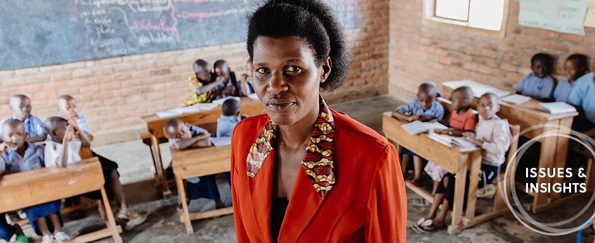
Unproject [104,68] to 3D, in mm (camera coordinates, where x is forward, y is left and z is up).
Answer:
(5640, 2456, 676)

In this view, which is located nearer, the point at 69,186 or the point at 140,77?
the point at 69,186

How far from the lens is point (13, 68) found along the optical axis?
208 inches

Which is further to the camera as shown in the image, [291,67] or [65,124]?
[65,124]

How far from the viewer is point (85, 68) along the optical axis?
18.3ft

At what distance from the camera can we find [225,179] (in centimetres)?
469

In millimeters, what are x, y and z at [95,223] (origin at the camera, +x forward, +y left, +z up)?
(3952, 1812, -918)

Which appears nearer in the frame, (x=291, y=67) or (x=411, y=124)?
(x=291, y=67)

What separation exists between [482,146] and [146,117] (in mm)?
3113

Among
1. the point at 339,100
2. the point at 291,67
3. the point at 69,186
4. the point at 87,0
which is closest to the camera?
the point at 291,67

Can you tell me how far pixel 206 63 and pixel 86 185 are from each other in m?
2.06

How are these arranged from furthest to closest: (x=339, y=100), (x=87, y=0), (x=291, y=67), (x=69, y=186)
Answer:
1. (x=339, y=100)
2. (x=87, y=0)
3. (x=69, y=186)
4. (x=291, y=67)

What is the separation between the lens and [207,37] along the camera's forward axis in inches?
236

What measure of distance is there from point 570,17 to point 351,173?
3.96m

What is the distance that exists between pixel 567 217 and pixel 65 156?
4.05 metres

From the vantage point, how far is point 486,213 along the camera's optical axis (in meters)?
3.62

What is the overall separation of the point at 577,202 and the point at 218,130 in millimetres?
3229

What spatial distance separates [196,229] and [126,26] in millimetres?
3111

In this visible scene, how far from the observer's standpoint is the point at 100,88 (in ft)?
18.7

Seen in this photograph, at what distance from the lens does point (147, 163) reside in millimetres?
5143

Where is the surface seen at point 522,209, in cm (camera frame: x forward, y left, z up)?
(369, -191, -75)

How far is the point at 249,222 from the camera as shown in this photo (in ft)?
4.42

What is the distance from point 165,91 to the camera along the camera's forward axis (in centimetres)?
601
